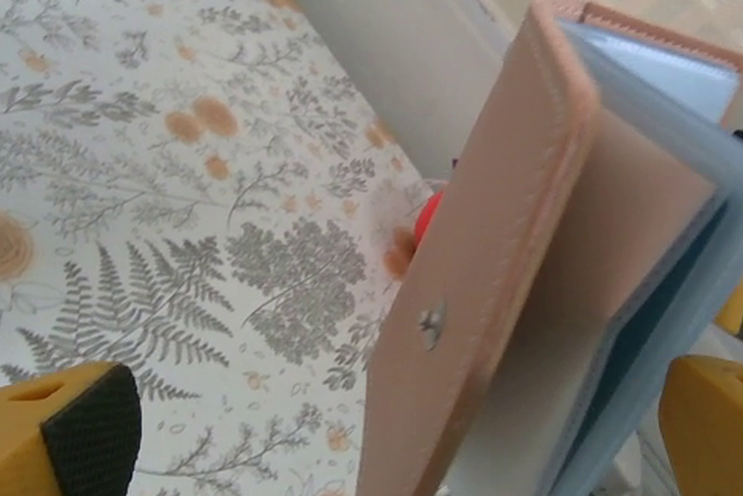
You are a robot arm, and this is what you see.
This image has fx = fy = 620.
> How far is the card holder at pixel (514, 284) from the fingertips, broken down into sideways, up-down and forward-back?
1.6 centimeters to the right, 2.0 centimeters up and 0.1 centimeters back to get there.
